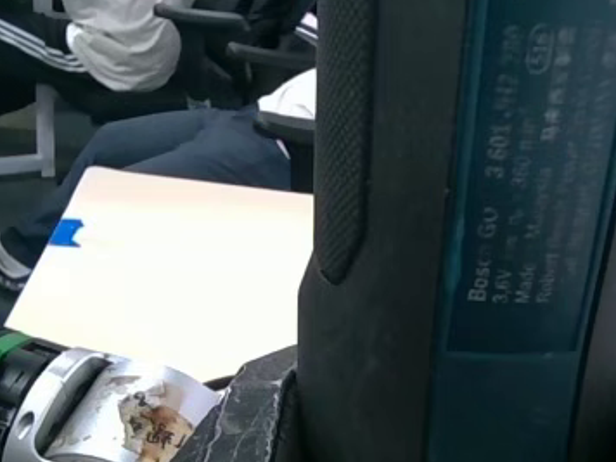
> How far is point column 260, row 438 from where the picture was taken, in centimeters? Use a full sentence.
In this image, the depth of point column 260, row 438 is roughly 6.6 cm.
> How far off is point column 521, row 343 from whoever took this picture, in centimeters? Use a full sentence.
Point column 521, row 343 appears at a camera distance of 6.0 cm.
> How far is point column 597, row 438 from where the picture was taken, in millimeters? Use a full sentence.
Relative to the camera, point column 597, row 438 sits at a depth of 66 mm.
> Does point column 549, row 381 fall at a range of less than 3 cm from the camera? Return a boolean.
false
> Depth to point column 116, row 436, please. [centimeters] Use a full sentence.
The camera sees point column 116, row 436 at a depth of 22.7 cm.
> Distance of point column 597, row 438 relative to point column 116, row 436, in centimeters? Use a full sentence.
As the crow flies, point column 116, row 436 to point column 597, row 438 is 19.1 cm.
